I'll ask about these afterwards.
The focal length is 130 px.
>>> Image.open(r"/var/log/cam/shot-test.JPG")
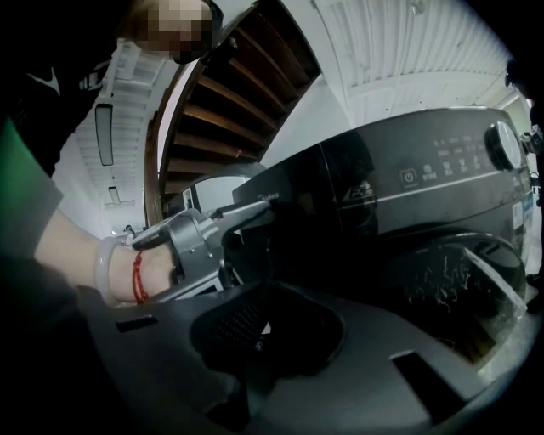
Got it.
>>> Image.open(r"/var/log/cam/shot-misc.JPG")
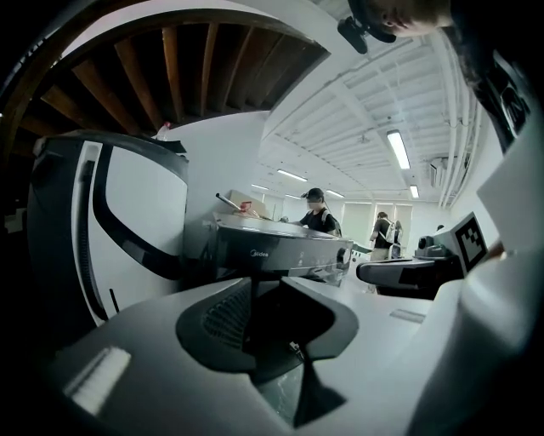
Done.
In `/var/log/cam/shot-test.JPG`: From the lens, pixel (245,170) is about 563 mm away.
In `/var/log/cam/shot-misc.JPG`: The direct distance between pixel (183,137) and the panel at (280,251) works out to 1803 mm.
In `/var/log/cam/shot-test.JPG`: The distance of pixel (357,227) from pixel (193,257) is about 173 mm.
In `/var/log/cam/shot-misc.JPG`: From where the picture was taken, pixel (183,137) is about 1279 mm away.
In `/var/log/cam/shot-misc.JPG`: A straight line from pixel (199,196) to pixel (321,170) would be 3757 mm long.
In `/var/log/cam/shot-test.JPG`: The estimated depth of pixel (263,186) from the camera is 211 mm.
